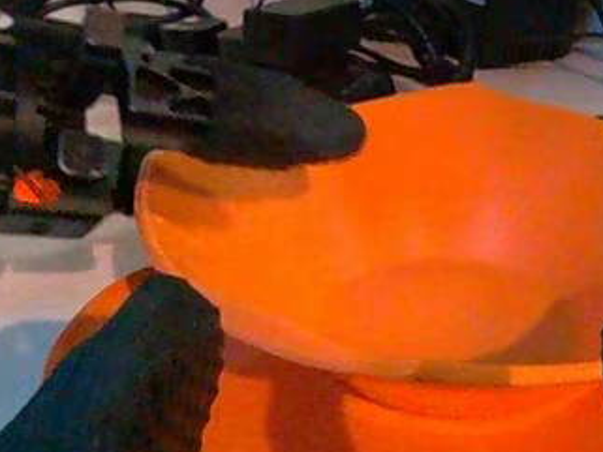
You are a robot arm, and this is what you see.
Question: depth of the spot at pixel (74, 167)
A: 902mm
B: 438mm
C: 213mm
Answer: C

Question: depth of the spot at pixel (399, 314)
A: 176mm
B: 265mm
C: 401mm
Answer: B

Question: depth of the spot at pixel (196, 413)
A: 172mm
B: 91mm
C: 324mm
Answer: B

